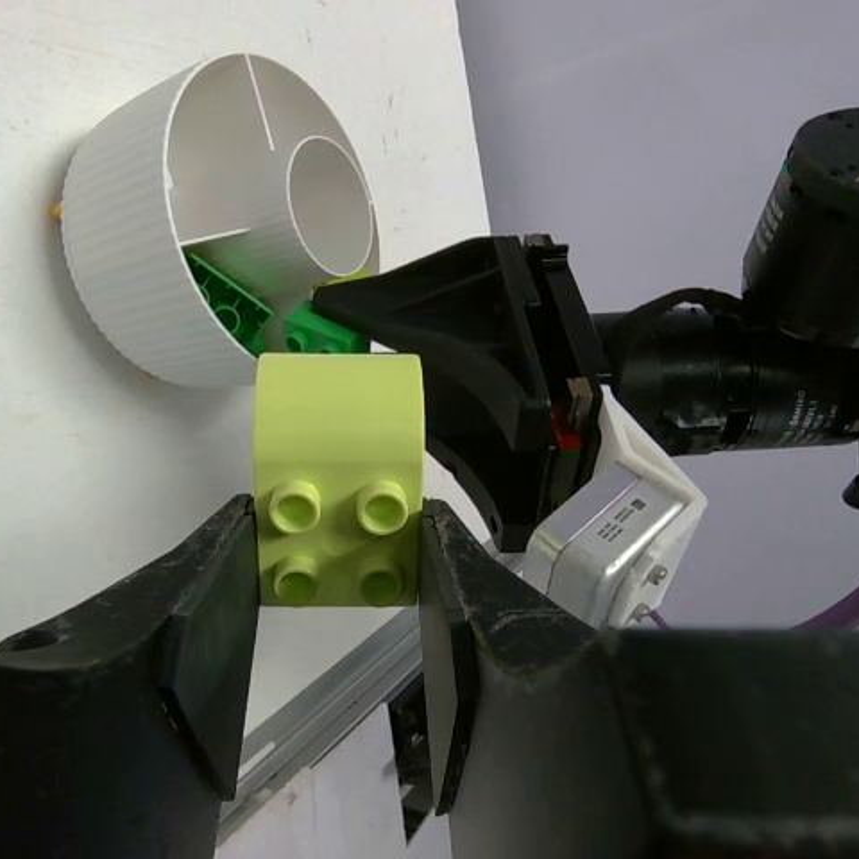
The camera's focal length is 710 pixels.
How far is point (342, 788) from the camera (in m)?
0.48
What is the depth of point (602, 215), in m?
0.73
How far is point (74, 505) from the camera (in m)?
0.33
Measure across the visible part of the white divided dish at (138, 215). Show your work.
Physical span ≈ 16.1 cm
Edges: (96, 325), (330, 111)
Span in the image = sqrt((330 - 96)^2 + (325 - 111)^2) = 317 px
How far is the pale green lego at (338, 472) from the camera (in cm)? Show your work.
Physical span ≈ 4.9 cm
Edges: (338, 355), (338, 605)
Span in the image = 605 - 355 = 250 px
Depth = focal length * physical span / span in the image = 710 * 4.9 / 250 = 13.9 cm
